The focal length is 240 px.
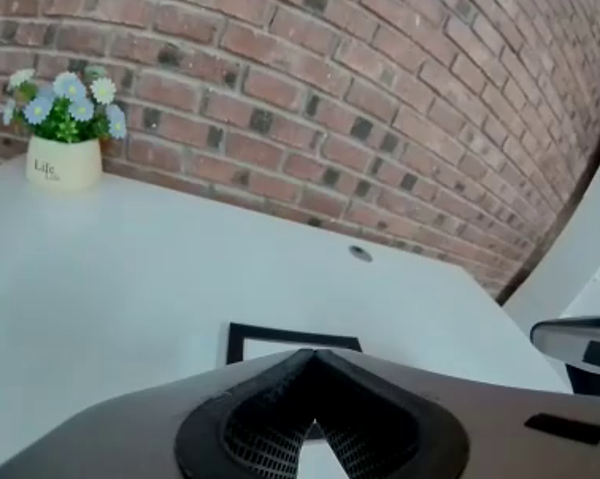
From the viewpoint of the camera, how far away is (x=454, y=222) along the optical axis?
0.64m

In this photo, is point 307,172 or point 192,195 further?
point 307,172

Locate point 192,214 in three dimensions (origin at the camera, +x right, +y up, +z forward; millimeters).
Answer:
(-176, 40, 377)

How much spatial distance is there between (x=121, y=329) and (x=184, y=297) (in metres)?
0.07

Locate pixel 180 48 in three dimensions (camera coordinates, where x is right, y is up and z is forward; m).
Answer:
(-0.198, 0.311, 0.307)

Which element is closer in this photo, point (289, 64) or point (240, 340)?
point (240, 340)

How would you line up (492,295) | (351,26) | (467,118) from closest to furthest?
(351,26) < (467,118) < (492,295)

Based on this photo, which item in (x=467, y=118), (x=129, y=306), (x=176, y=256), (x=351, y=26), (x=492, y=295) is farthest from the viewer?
(x=492, y=295)

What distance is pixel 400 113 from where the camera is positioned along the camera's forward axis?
0.44 meters

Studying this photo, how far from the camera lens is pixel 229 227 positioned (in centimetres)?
39.1

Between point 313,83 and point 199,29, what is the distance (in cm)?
21.4

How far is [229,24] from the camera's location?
30.1 cm

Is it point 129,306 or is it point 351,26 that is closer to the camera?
point 129,306

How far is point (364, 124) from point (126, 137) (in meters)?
0.45

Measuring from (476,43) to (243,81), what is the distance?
0.51m

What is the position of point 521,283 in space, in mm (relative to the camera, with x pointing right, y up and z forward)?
(1207, -247, 1023)

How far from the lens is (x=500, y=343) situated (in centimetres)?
41.1

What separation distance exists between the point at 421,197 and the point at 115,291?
24.97 inches

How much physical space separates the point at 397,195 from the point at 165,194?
501mm

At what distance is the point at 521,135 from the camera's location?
0.51 m

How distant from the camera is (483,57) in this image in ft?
1.25

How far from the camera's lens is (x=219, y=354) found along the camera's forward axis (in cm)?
20.7

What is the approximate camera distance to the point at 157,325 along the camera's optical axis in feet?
0.66
